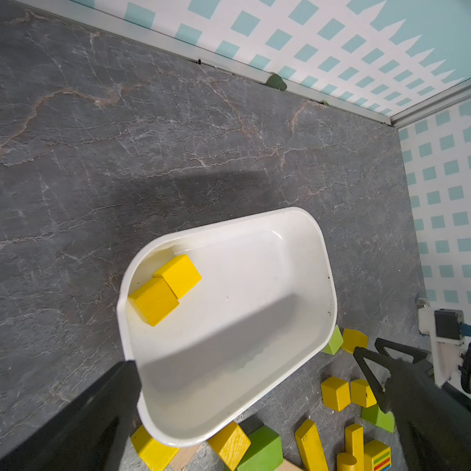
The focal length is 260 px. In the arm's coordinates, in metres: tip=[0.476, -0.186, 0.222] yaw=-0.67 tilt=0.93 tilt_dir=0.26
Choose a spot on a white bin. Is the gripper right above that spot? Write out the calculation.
White bin: pixel (314, 260)
Going straight down, the gripper lands at: (128, 325)
Gap right in the image ≈ 0.210 m
Gap up in the image ≈ 0.068 m
Image right, in the arm's axes = (cos(yaw), sin(yaw)) = (cos(-0.67), sin(-0.67)) = (0.784, -0.621)
Image up, in the arm's axes = (-sin(yaw), cos(yaw)) = (0.621, 0.784)
Move = gap right × image right + gap up × image up = 0.210 × (0.784, -0.621) + 0.068 × (0.621, 0.784) = (0.207, -0.077) m
Goal = tip + move = (0.476, -0.186) + (0.207, -0.077) = (0.683, -0.263) m
Length of the move = √(0.207² + (-0.077)²) = 0.221 m
Lined up (within 0.02 m)? 0.221 ≥ 0.02, so no
